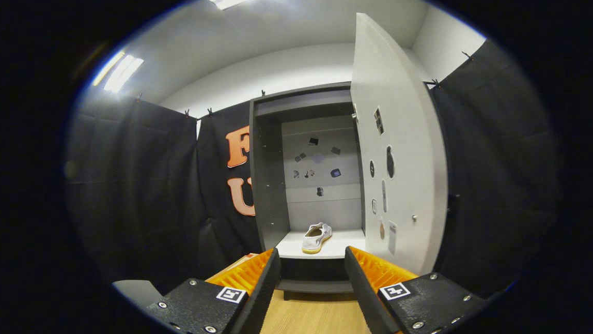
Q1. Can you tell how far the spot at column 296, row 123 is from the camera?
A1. 76.5 cm

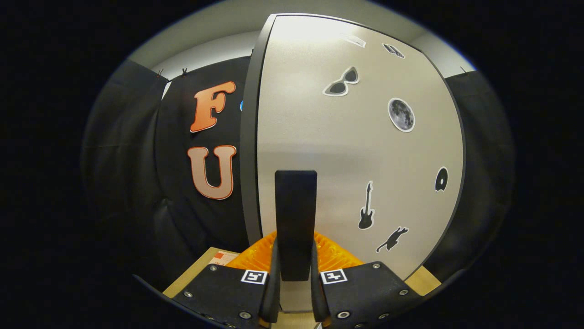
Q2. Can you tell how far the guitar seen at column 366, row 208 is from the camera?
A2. 13.7 cm

